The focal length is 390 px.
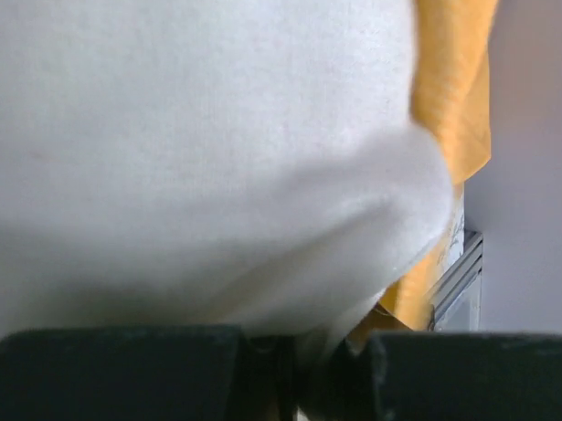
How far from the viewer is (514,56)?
53.8cm

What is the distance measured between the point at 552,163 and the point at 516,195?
0.253 ft

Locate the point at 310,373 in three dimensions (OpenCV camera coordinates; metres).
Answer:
(0.007, 0.035, 0.084)

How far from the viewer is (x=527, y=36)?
0.517 metres

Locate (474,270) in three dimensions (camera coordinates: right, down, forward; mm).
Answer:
(354, 110, 682)

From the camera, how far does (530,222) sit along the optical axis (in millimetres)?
608

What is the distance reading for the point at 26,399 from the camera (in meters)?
0.032

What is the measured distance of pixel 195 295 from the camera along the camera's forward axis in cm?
10.0

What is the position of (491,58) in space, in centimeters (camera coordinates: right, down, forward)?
(31.8, -23.0, 56.2)

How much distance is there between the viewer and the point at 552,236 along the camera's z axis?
59.1 centimetres

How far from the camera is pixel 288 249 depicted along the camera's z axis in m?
0.101

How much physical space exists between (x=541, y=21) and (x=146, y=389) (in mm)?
654

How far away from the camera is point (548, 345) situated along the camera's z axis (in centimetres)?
3.0

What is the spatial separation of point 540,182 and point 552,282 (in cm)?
18.1

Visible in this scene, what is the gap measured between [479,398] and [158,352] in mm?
26

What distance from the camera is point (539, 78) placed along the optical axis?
525 mm

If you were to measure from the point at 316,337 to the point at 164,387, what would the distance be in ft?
0.189
